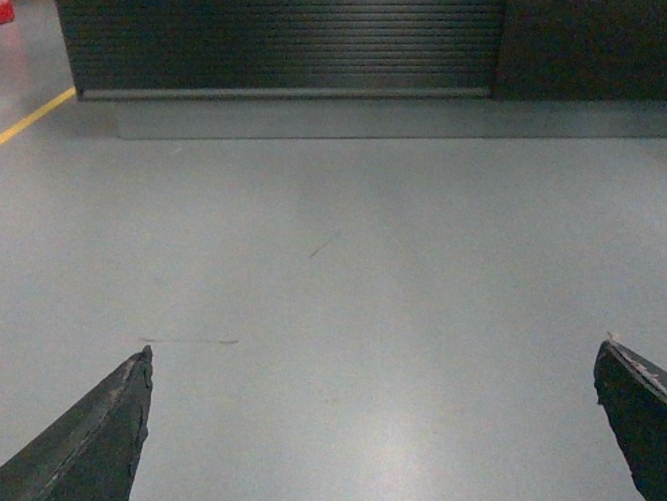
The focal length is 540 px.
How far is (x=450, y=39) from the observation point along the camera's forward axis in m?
1.662

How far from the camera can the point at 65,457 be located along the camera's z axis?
7.2 centimetres

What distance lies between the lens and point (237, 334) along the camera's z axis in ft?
3.183

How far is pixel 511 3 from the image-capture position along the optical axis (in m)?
1.577

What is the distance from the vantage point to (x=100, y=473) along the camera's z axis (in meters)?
0.079

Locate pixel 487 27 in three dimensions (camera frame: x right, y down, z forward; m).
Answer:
(0.467, -0.680, 1.641)

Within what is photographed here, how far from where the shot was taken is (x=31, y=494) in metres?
0.066

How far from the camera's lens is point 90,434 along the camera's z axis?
76mm

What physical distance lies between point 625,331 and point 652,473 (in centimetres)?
101.9

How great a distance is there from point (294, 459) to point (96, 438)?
0.748m

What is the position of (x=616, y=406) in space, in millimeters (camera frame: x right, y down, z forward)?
(48, 26, 92)

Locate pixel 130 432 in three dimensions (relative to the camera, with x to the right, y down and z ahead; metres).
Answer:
(-0.033, 0.030, 0.088)

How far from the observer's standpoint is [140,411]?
0.303 ft

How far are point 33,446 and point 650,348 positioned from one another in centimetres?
106.0

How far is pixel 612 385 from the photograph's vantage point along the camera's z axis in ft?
0.304
